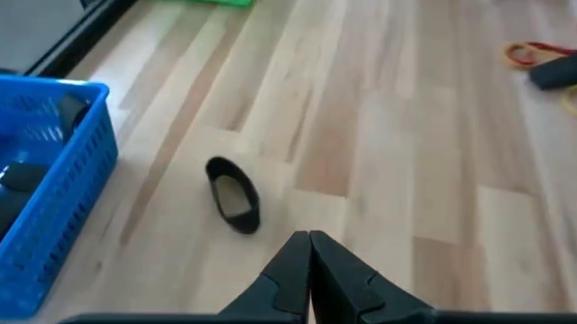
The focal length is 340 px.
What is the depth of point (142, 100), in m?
0.293
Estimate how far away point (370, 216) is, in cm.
22.3
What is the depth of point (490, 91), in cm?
29.0
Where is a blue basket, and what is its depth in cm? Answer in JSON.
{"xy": [3, 119], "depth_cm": 24.6}
